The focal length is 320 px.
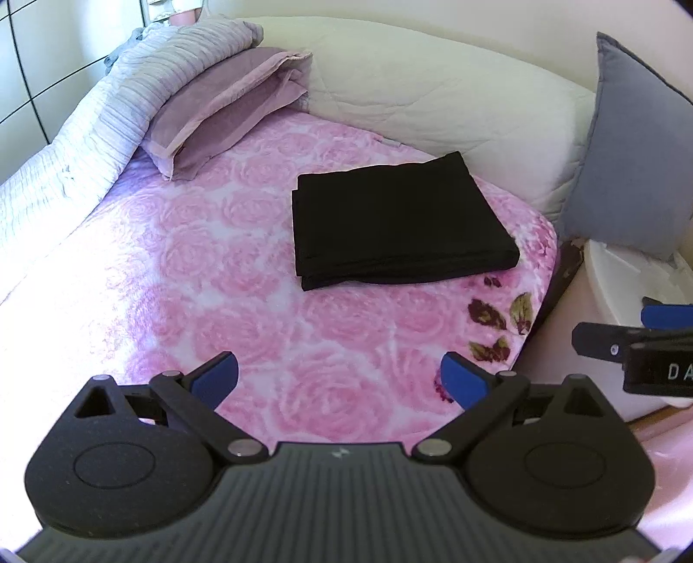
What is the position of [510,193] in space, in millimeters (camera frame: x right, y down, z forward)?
(329, -189, 566)

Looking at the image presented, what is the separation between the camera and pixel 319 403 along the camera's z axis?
35.3 centimetres

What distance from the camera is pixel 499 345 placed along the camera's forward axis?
0.392m

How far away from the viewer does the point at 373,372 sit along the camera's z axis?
376 millimetres

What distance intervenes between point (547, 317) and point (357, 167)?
533mm

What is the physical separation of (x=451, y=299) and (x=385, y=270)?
101 mm

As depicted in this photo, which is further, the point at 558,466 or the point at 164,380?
the point at 164,380

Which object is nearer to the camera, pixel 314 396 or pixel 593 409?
pixel 593 409

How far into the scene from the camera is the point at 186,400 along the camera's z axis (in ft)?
0.259

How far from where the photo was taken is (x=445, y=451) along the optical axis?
63mm

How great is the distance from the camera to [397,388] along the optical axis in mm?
364

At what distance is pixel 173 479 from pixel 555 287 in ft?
2.416

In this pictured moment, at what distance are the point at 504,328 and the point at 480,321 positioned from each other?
0.123 ft

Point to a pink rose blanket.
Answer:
(182, 243)

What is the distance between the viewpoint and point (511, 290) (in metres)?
0.440

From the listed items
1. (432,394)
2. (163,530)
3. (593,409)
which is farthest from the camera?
(432,394)

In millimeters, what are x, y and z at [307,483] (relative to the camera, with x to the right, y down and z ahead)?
(-8, 38, 54)

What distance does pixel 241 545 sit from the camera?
0.038 m
